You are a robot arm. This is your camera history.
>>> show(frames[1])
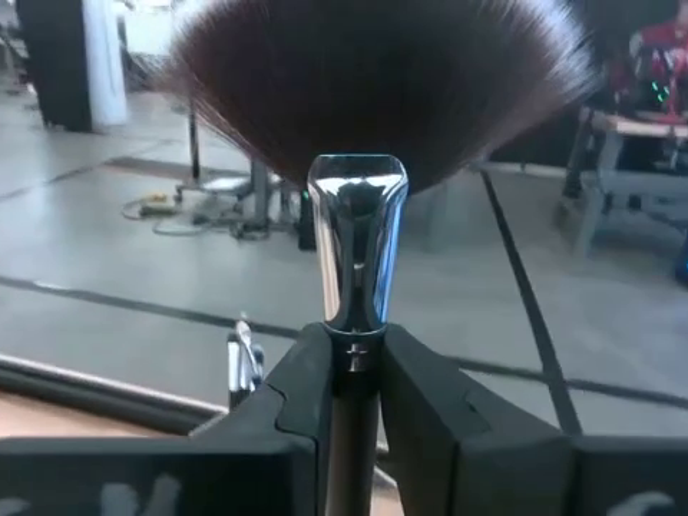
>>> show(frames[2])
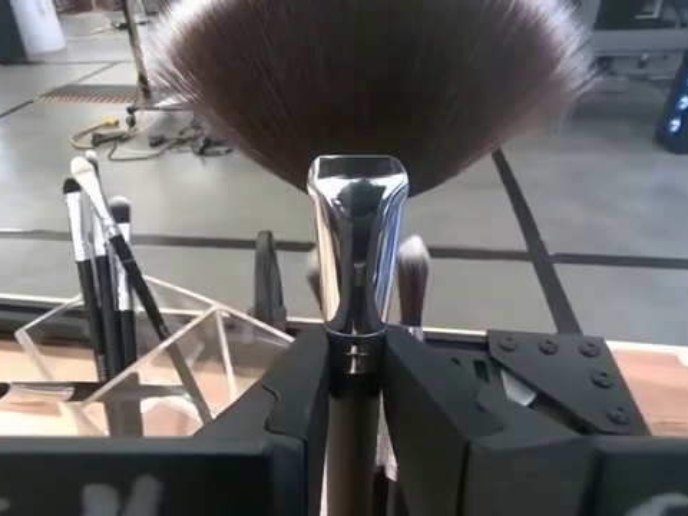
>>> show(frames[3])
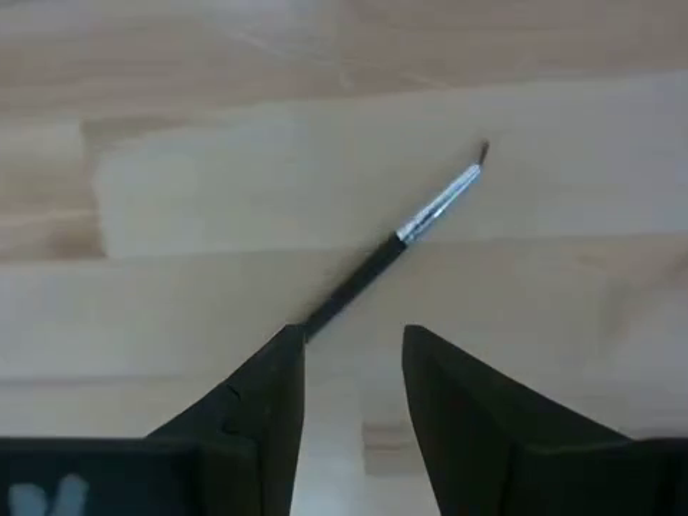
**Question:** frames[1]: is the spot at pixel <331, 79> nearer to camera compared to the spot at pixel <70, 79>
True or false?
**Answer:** true

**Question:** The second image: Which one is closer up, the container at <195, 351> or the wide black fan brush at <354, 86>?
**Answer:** the wide black fan brush

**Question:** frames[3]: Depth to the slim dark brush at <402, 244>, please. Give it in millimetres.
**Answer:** around 144 millimetres

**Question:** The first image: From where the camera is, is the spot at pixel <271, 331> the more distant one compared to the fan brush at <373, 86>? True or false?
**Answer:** true

